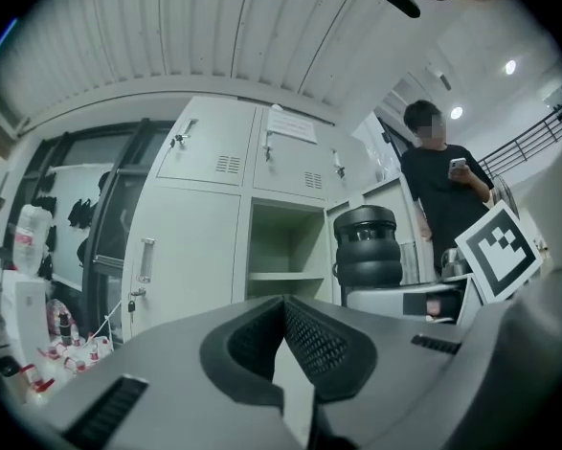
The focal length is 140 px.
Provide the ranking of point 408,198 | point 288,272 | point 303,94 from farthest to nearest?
point 303,94, point 288,272, point 408,198

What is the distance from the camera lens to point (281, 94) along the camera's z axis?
1259 millimetres

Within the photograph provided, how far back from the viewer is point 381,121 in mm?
2518

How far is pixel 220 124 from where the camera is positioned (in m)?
0.460

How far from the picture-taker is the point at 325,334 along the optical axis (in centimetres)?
6.3

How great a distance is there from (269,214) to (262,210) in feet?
0.188

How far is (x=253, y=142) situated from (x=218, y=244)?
0.375 metres

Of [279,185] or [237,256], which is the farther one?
[279,185]

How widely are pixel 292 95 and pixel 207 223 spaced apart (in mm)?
1752

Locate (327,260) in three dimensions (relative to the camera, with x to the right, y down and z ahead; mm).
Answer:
(148, 113, 437)

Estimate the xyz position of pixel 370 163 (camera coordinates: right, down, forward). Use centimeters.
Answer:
(48.2, -33.4, 67.0)

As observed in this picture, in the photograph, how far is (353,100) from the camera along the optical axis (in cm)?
117.6

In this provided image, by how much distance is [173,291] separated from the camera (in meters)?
0.290

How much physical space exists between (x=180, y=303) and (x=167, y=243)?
154mm

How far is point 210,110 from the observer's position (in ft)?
1.535

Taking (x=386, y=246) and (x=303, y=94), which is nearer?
(x=386, y=246)

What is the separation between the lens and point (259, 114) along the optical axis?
1.746ft

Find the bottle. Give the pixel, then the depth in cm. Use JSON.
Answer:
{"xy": [368, 245], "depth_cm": 14.6}
